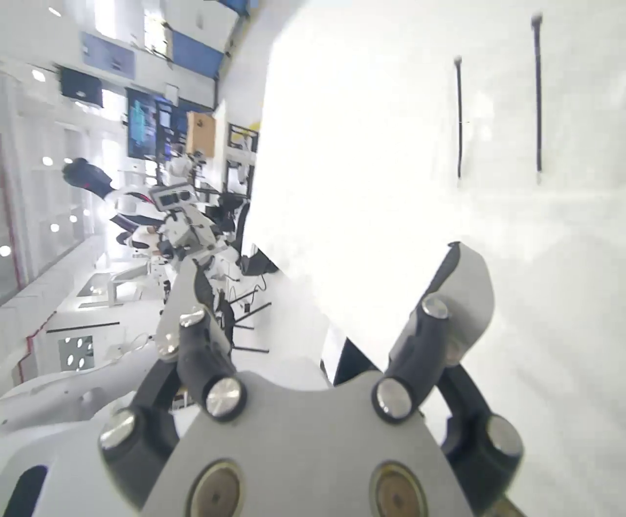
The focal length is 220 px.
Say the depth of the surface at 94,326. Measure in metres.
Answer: 3.80m
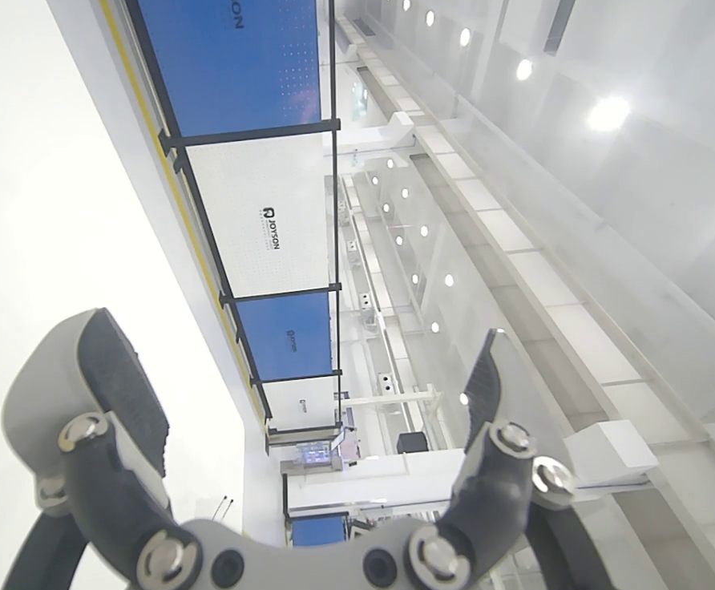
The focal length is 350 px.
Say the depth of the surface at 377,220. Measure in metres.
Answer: 5.85m
